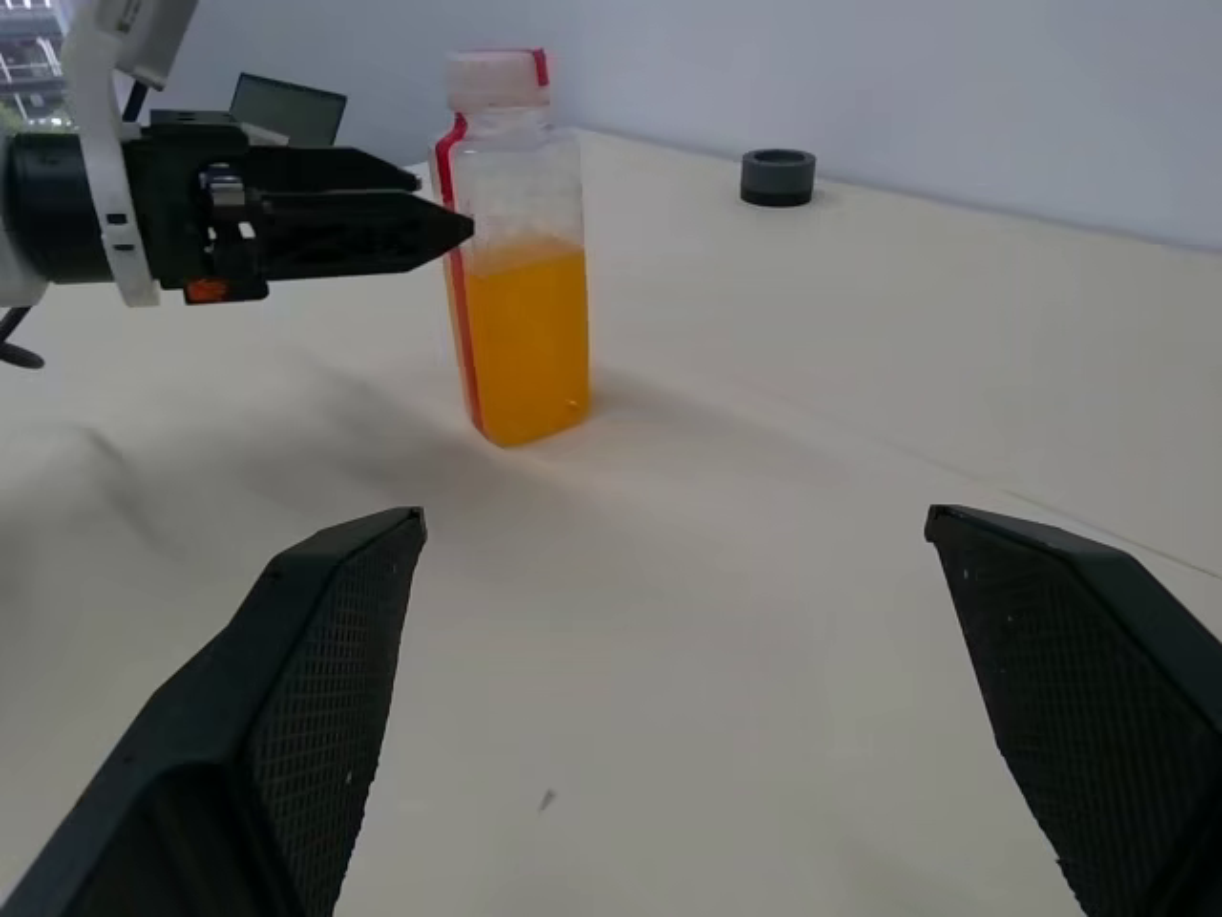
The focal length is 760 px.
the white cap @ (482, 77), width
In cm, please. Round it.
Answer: Around 2 centimetres, I'd say.
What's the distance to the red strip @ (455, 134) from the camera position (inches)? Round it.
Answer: 11 inches, roughly.
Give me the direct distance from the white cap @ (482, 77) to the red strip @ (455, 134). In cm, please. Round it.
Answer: Roughly 2 centimetres in a straight line.
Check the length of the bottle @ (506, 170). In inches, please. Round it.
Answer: About 6 inches, I think.
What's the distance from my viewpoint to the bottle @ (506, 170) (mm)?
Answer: That's 277 millimetres.
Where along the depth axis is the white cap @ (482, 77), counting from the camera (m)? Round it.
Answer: 0.26 metres or so.
